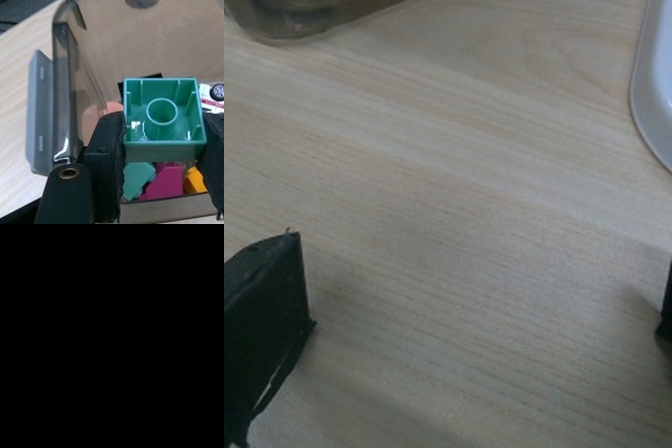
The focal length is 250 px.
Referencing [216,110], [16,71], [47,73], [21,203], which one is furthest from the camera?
[16,71]

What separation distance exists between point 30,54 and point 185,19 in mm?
209

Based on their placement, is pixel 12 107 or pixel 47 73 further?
pixel 12 107

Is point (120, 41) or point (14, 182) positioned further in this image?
point (120, 41)

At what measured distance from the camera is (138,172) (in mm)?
189

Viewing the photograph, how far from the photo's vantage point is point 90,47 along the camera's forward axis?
0.217 meters

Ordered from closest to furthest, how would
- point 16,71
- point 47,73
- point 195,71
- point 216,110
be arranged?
point 47,73 < point 216,110 < point 195,71 < point 16,71

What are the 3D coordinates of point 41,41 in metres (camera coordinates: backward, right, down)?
(-0.349, -0.092, -0.093)

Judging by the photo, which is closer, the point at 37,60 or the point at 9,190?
the point at 37,60

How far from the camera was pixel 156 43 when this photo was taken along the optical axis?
32.2 cm

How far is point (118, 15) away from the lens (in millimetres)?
355

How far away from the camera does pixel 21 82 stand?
322 mm

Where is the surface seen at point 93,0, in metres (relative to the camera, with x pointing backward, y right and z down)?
(-0.374, -0.025, -0.161)

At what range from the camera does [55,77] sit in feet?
0.519

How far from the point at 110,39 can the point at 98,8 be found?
0.063 meters

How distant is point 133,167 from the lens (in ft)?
0.620

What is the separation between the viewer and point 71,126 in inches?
5.52

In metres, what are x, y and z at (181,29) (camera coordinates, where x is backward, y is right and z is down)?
(-0.328, 0.093, -0.109)

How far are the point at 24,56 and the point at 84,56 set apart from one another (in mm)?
170

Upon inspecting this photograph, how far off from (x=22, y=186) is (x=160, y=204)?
0.188 meters

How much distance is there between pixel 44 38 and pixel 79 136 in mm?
244

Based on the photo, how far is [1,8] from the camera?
53.43 inches

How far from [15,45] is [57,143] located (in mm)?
259
